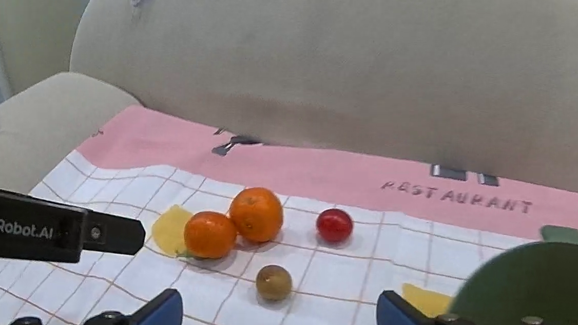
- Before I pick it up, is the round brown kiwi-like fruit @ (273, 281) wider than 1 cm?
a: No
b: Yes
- b
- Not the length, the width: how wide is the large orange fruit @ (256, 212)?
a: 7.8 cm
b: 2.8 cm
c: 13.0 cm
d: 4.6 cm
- d
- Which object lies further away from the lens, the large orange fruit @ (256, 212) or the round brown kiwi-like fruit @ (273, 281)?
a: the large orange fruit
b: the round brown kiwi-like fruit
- a
